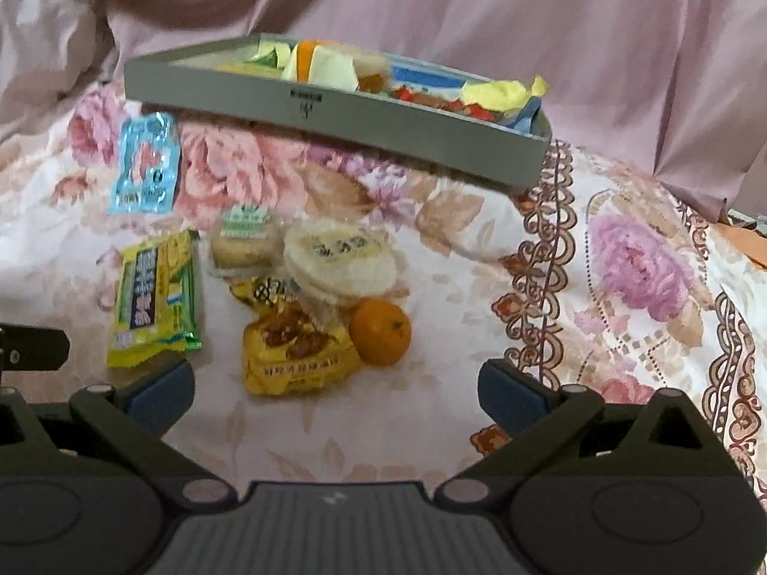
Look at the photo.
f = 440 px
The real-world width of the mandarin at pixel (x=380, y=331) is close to 3.6 centimetres.
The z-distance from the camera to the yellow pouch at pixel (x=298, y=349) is 24.2 centimetres.
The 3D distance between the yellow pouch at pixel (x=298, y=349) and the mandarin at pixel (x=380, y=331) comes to 4.7 centimetres.
